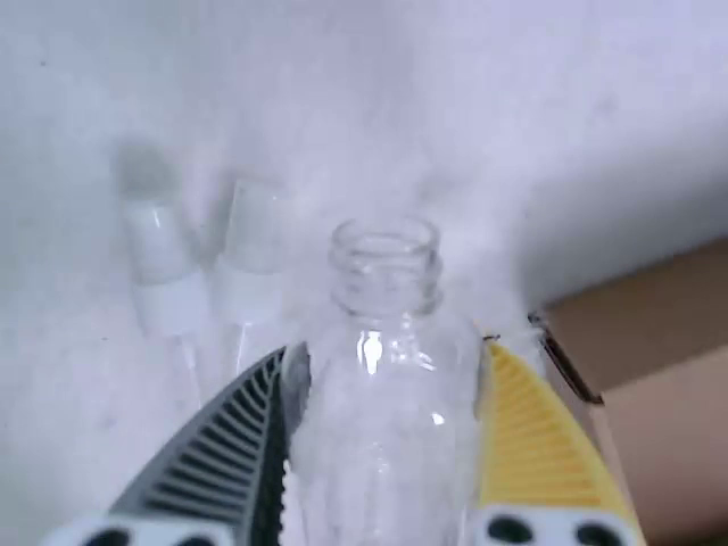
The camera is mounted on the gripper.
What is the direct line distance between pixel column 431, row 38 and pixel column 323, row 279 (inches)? Looks like 2.9 in.
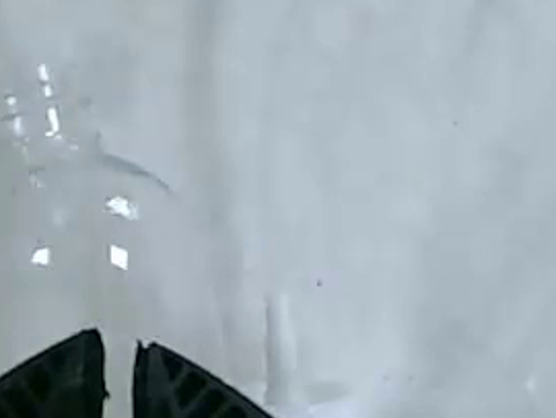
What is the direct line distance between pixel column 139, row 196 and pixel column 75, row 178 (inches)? Looks like 0.5 in.
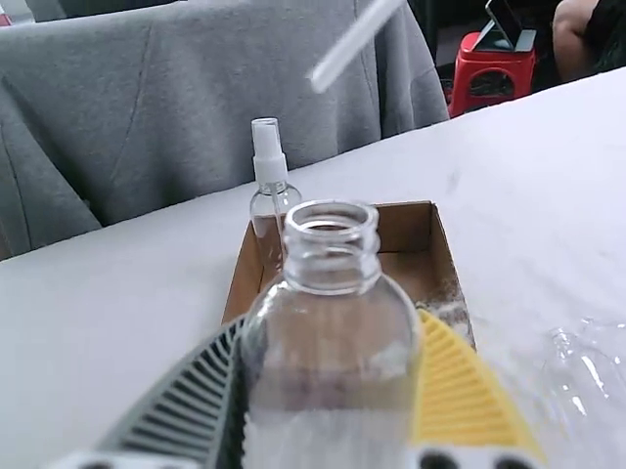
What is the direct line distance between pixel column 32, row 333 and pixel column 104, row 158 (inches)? Looks like 8.1 in.
